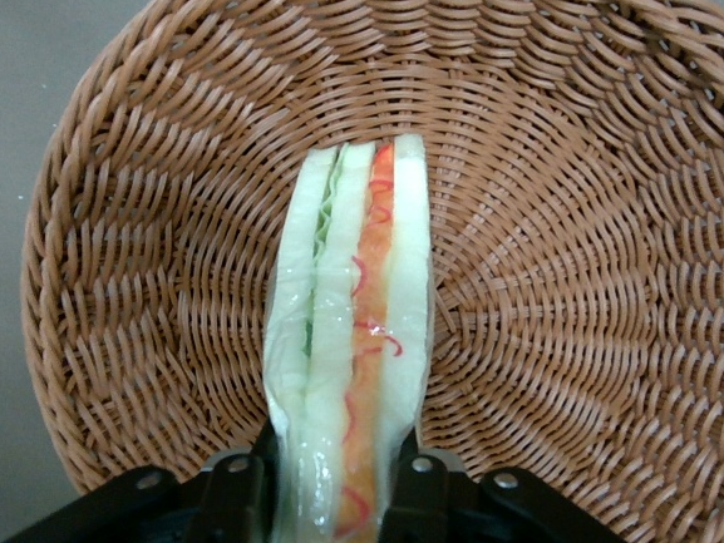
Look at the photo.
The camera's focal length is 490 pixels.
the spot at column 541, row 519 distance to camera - 95 millimetres
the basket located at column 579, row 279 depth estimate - 204 millimetres
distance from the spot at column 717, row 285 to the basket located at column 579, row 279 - 50 millimetres
